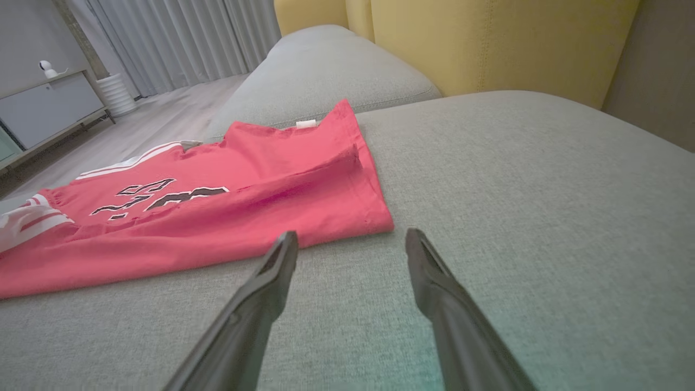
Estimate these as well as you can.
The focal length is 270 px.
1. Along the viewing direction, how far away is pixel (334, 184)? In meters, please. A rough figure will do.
about 0.22 m
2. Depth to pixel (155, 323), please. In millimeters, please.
about 162 mm
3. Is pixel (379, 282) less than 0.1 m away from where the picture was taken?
no
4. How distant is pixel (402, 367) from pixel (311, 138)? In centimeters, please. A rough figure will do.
about 27 cm
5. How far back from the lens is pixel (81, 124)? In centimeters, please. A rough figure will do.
about 210 cm
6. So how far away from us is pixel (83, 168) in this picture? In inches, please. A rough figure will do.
about 64 in
